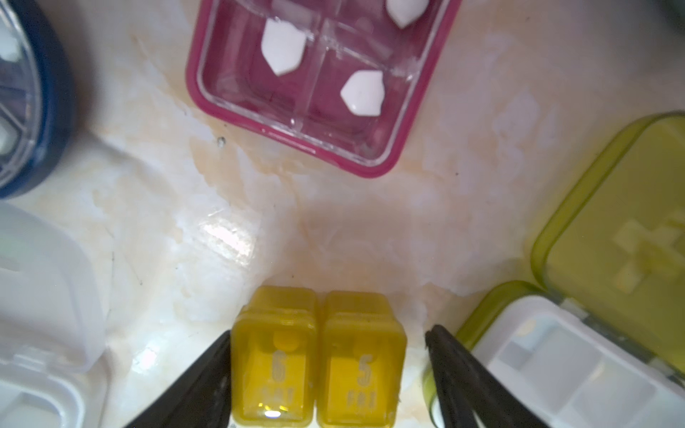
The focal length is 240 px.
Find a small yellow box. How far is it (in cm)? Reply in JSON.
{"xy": [274, 339], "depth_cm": 7.4}
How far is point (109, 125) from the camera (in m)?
0.087
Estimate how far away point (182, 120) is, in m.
0.087
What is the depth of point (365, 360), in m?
0.078
